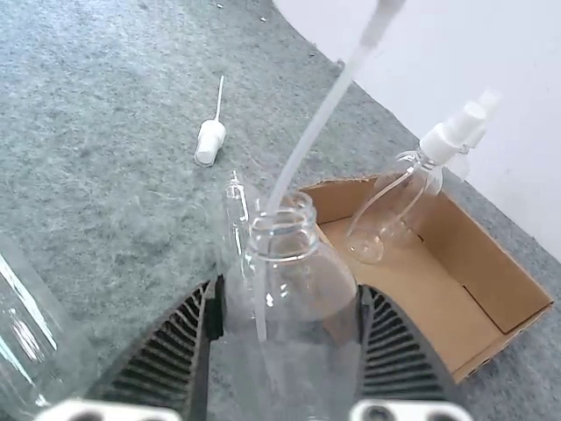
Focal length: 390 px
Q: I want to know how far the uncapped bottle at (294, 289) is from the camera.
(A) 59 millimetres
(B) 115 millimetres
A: B
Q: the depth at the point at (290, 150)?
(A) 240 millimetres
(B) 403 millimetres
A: B
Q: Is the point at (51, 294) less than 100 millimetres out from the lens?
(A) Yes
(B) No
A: B
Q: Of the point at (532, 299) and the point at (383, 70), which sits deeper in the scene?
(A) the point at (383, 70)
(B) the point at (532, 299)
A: A
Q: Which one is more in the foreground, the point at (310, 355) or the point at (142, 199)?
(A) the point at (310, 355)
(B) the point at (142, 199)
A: A
